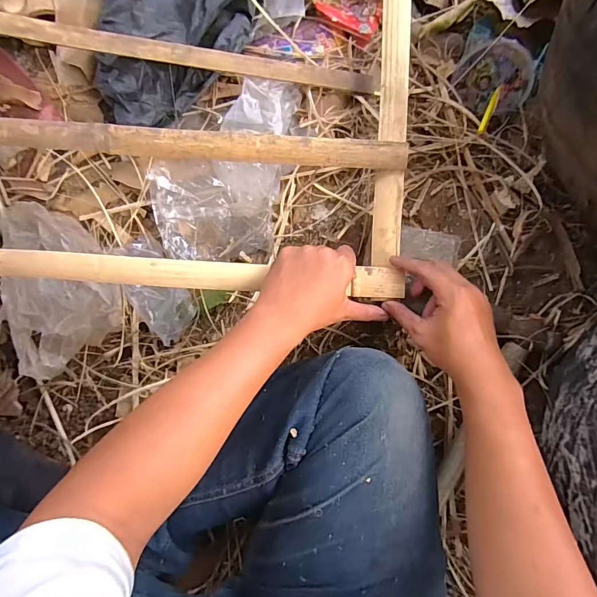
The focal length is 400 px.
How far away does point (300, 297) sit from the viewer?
14.83 inches

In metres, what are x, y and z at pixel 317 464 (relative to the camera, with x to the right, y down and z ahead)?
(0.018, 0.152, 0.372)

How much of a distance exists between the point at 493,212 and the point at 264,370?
355mm

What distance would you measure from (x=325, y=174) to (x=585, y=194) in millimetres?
289

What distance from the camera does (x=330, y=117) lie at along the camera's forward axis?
0.508 m

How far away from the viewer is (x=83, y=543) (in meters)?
0.243

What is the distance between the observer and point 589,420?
1.222 feet

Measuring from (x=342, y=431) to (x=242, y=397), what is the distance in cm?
9.9

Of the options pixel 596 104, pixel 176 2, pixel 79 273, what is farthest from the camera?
pixel 176 2

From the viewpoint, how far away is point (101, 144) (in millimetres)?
426

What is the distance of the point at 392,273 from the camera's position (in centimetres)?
42.1

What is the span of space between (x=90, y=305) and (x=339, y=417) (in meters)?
0.337

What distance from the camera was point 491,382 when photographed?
353mm

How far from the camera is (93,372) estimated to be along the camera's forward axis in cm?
53.6

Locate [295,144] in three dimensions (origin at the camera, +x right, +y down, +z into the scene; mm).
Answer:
(-3, -166, 423)

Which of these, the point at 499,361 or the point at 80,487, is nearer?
the point at 80,487

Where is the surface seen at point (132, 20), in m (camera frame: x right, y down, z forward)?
(-0.214, -0.359, 0.501)

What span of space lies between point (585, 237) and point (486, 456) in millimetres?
325

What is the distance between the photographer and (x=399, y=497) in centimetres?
36.6

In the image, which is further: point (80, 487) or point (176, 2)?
point (176, 2)

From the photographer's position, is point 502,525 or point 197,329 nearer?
point 502,525

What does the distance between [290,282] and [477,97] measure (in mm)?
364

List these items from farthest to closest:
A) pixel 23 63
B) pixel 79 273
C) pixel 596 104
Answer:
pixel 23 63
pixel 79 273
pixel 596 104
